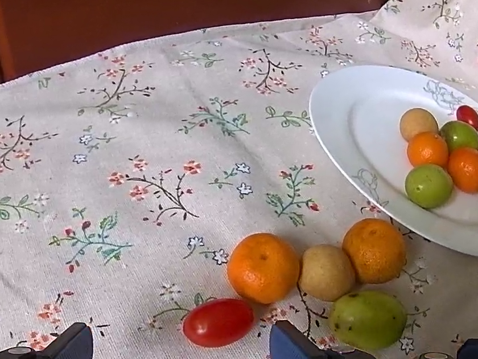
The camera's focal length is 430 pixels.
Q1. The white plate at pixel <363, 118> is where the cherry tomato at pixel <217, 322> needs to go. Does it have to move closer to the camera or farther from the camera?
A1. farther

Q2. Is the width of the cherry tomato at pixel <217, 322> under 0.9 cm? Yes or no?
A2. no

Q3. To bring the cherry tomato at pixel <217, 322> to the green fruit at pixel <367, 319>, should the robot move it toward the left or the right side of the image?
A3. right

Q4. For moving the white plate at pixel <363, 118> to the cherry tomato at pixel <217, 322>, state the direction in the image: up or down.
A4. down

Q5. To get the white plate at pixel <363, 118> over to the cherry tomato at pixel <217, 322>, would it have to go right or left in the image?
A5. left

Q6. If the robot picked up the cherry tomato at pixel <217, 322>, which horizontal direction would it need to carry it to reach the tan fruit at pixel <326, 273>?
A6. right

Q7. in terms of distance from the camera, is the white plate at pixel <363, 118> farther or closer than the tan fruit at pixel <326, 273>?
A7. farther

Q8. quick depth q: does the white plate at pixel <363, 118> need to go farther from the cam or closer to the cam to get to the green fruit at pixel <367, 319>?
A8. closer

